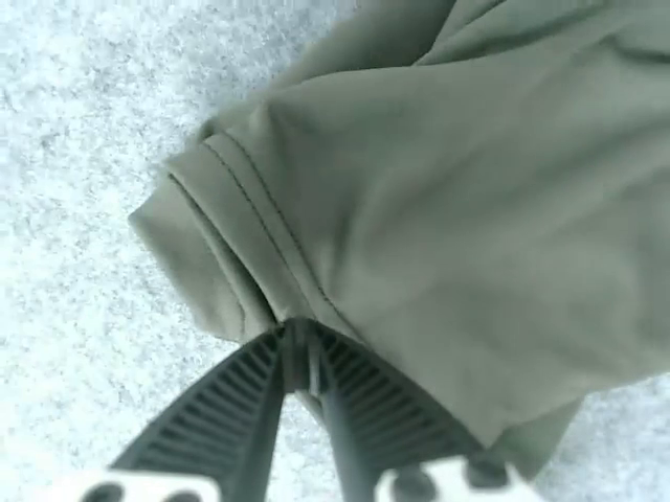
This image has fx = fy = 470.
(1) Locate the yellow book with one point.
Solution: I can't see the yellow book here.
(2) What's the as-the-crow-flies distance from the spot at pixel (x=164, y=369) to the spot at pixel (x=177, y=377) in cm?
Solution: Approximately 0.6 centimetres
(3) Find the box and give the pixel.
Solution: I can't spot any box.
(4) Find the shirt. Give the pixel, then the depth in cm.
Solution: (x=471, y=208), 14.3 centimetres
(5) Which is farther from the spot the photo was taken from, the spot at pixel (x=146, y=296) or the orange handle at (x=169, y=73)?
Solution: I can't see the orange handle here.
